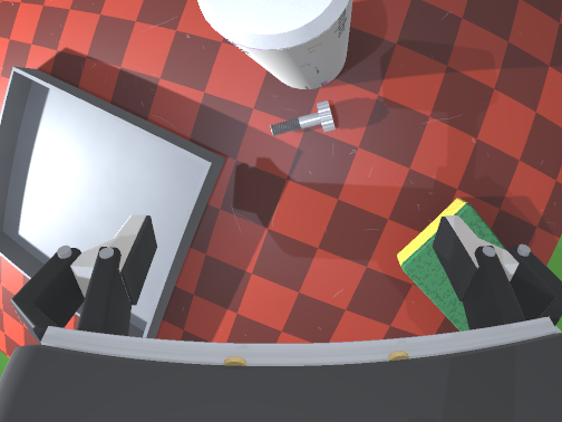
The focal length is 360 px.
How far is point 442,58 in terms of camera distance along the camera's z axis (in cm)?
21.2

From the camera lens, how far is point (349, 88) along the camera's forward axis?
0.227 meters

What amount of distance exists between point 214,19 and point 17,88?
0.253 meters

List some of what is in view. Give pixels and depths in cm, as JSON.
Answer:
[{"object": "can", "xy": [281, 1], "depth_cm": 9.9}, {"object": "tray", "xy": [91, 184], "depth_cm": 26.9}, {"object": "bolt", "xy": [308, 121], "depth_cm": 22.3}]

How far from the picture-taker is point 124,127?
0.254m

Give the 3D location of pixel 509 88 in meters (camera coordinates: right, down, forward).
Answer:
(0.158, -0.083, 0.208)

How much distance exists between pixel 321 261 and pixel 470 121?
0.143m

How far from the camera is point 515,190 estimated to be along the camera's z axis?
0.731 feet

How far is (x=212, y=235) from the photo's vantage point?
0.265 metres

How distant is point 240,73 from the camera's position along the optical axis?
23.5cm

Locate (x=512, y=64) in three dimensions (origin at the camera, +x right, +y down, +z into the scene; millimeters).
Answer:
(162, -101, 204)

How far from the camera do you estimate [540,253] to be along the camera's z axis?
0.752 feet

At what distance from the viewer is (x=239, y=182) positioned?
0.253 m

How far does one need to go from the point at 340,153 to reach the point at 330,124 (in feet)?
0.085
